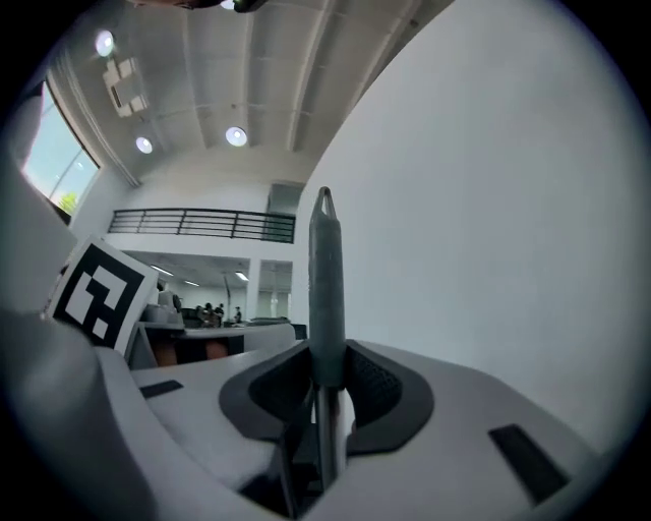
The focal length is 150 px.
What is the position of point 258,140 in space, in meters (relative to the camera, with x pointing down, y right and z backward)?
(-4.424, -2.530, -4.486)

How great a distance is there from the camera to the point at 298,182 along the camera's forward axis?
498.1 cm

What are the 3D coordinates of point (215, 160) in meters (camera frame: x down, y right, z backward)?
(-3.627, -4.046, -4.159)

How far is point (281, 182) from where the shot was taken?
482.1 centimetres

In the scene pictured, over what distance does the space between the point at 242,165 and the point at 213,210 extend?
2085 mm

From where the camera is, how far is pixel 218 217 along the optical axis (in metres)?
3.76

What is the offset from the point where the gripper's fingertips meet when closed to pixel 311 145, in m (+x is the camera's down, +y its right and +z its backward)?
(-4.445, -0.593, -4.843)

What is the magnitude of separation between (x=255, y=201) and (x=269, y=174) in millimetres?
1197

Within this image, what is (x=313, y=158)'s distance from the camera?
5.39 metres

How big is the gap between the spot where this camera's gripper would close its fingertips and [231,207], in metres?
5.25

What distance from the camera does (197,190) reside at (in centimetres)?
378.4

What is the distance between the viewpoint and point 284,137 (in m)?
4.55

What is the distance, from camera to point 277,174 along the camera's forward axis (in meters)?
4.80

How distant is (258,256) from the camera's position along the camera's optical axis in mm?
3708

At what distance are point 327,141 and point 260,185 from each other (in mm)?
2933

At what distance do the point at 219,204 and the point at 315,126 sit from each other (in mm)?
4117

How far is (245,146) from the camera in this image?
4.57 m

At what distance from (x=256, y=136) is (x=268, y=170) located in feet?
4.65

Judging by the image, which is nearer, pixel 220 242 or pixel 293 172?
pixel 220 242

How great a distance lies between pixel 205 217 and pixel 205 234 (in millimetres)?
534

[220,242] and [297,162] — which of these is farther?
[297,162]

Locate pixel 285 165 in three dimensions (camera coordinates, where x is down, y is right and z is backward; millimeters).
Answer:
(-3509, -1550, -4959)
